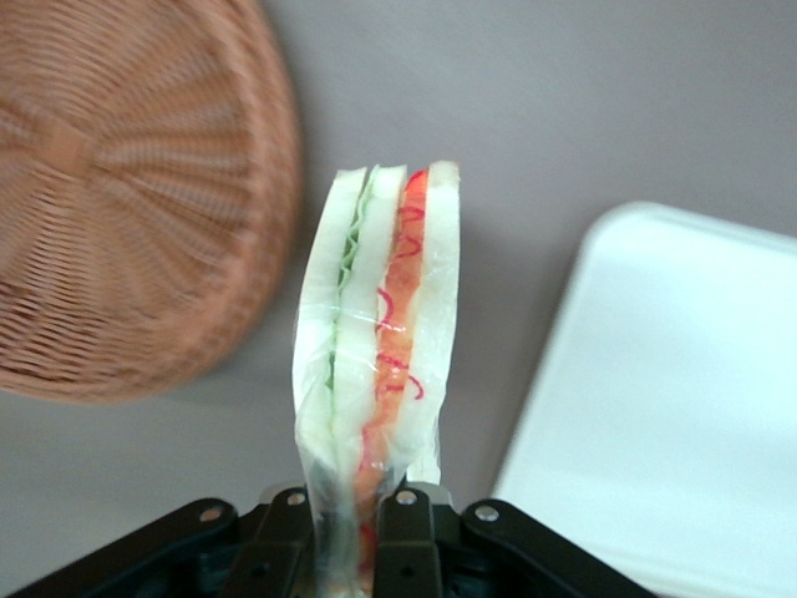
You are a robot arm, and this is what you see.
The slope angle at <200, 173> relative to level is 1 deg.
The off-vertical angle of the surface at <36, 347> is 41 deg.
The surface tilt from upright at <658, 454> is 90 deg.
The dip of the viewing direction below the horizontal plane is 72 deg.
